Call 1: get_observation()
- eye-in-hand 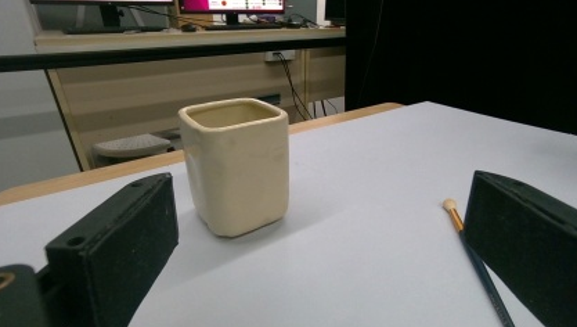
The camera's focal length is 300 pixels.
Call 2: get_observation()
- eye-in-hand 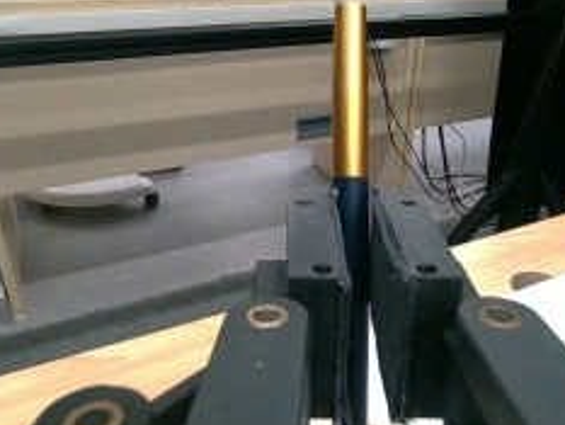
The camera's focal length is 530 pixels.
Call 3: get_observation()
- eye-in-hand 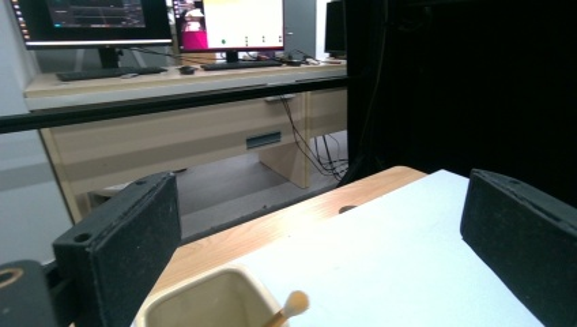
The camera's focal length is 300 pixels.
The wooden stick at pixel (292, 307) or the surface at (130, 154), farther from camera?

surface at (130, 154)

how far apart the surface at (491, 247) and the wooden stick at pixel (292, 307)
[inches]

4.4

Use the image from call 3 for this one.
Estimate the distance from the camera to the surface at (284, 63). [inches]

68.1

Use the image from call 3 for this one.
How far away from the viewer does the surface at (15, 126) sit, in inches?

30.3

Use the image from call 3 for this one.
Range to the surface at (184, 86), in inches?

49.2

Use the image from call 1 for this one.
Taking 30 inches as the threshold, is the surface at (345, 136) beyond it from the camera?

no

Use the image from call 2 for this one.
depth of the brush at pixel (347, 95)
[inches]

3.7

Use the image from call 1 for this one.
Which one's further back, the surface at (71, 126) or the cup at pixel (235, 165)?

surface at (71, 126)

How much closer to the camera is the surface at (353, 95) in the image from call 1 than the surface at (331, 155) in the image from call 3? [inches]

16.1

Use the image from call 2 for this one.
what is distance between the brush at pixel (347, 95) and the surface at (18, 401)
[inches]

13.0

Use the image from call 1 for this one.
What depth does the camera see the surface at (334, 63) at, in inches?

73.1

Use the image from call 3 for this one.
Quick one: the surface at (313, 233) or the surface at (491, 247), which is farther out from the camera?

surface at (313, 233)

